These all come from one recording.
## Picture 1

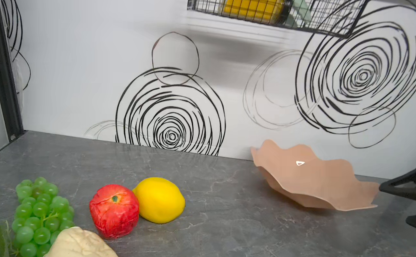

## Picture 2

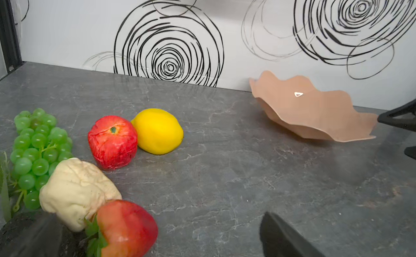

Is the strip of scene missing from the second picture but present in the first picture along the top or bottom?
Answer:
Top
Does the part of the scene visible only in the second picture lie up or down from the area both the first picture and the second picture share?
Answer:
Down
